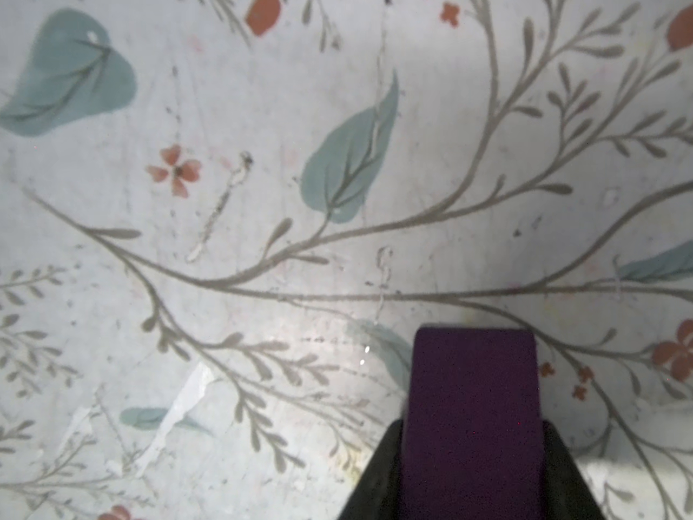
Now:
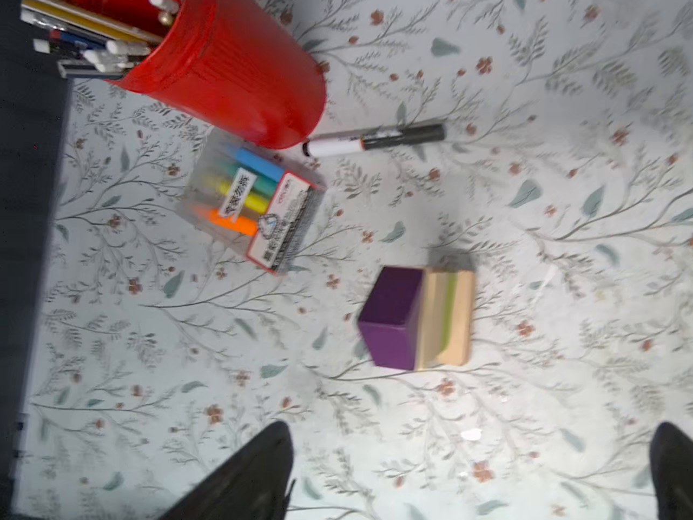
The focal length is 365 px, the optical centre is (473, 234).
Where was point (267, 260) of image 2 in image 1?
out of view
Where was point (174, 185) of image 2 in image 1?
out of view
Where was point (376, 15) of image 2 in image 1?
out of view
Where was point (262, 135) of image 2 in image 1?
out of view
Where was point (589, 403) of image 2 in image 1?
out of view
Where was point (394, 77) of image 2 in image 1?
out of view
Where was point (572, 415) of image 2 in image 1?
out of view
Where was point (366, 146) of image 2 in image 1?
out of view
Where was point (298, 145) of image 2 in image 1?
out of view
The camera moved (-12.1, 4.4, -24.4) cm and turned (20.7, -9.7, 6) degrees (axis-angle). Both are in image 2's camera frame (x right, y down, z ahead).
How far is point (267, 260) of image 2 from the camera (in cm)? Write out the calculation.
In image 1: out of view, so can't triangulate
Estimated depth ≈ 35.9 cm
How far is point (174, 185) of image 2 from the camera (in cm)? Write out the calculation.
In image 1: out of view, so can't triangulate
Estimated depth ≈ 40.7 cm
